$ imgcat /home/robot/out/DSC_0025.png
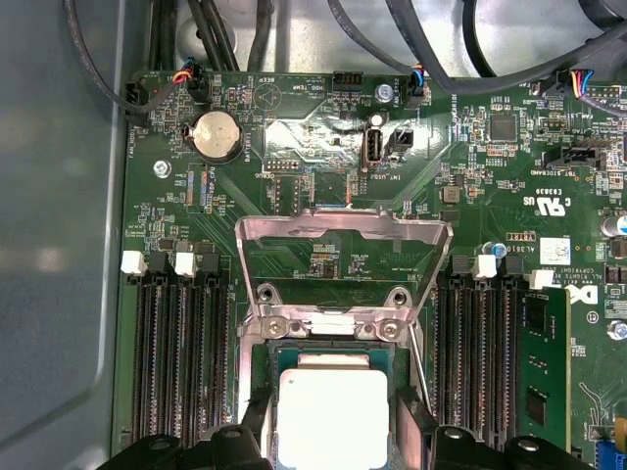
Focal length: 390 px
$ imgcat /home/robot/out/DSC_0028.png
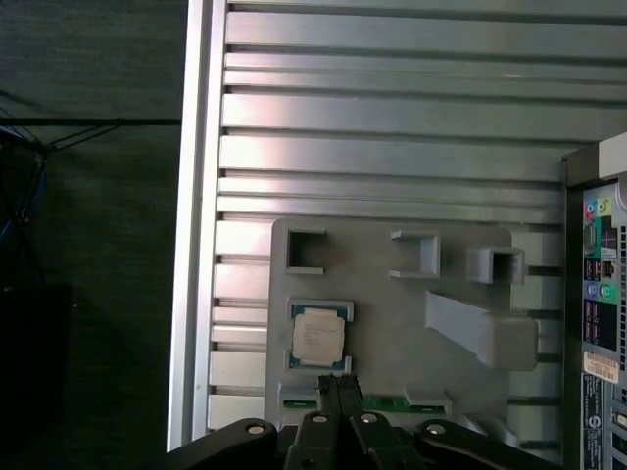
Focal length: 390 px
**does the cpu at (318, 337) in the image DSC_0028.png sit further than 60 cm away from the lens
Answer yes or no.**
No

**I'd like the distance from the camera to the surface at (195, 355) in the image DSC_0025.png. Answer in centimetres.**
Close to 16.0 cm.

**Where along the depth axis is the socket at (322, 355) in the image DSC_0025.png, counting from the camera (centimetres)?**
15.5 cm, roughly.

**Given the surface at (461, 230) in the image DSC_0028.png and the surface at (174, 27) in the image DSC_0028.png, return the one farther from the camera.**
The surface at (174, 27) in the image DSC_0028.png, it's more distant.

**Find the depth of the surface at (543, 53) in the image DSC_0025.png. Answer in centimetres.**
Estimated at 18.2 cm.

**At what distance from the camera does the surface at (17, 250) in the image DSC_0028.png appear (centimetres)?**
It's about 119.0 cm away.

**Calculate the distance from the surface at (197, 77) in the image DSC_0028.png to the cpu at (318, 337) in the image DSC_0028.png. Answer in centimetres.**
Looks like 26.3 cm.

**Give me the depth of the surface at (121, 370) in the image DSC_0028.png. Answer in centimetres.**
Around 118.7 cm.

